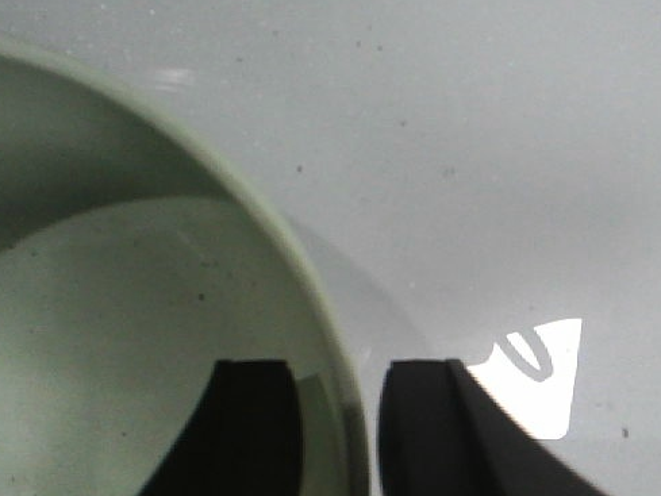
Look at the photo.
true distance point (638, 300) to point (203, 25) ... 4.6 inches
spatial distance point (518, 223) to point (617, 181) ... 0.9 inches
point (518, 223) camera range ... 6.0 inches
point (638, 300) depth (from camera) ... 6.1 inches
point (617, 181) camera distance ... 5.9 inches
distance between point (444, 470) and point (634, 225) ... 3.6 inches
